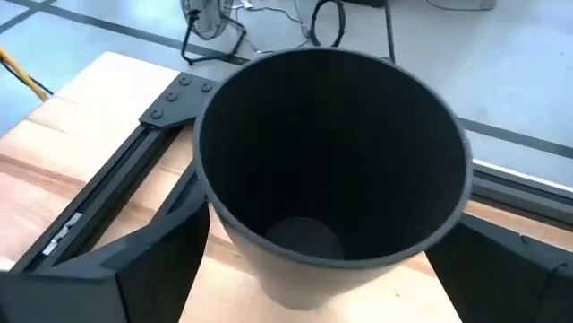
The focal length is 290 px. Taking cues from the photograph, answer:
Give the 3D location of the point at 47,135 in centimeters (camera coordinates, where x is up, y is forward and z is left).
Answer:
(2.4, 23.5, 19.8)

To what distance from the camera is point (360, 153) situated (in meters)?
0.131

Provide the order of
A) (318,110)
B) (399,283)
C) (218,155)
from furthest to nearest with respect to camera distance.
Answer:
(399,283) → (318,110) → (218,155)

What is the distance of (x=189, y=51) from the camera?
161.4cm

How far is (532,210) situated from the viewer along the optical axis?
0.211m

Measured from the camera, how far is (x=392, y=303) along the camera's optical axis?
0.176 metres

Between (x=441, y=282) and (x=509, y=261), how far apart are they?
0.096ft

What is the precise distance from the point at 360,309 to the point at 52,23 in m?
2.327

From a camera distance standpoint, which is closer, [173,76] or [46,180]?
[46,180]

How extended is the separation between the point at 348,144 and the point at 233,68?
1.544 meters

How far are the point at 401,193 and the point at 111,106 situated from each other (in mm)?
251

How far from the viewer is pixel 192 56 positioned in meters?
1.596

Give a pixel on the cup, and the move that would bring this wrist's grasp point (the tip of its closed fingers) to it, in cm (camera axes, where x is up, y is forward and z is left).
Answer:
(331,170), offset (1.6, 3.8, -1.2)

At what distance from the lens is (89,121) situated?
24.2 cm

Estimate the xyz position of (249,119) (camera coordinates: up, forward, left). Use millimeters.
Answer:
(17, 114, 15)

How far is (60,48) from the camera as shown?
1603 mm

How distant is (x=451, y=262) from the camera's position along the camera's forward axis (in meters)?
0.087

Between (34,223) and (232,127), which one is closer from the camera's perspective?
(232,127)
